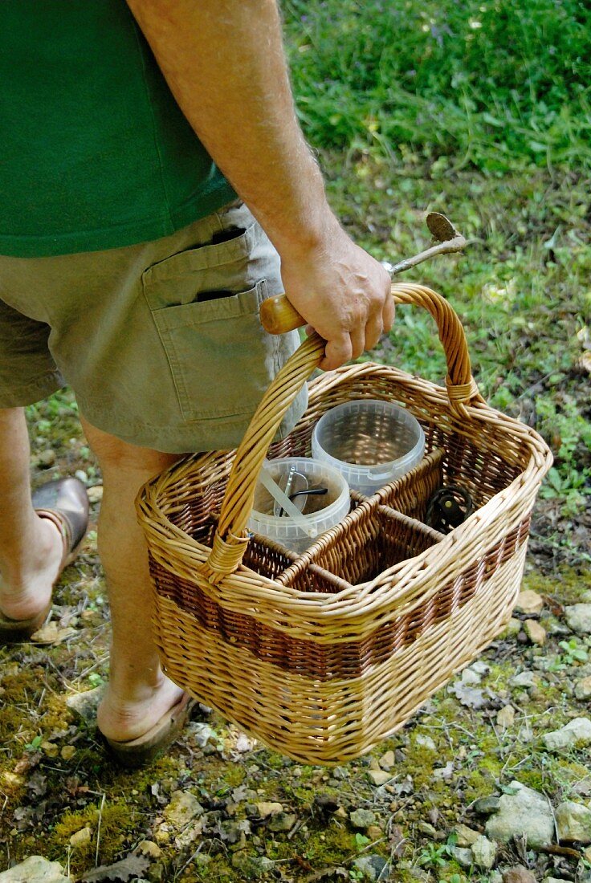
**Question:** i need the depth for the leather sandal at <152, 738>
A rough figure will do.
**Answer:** 167 cm

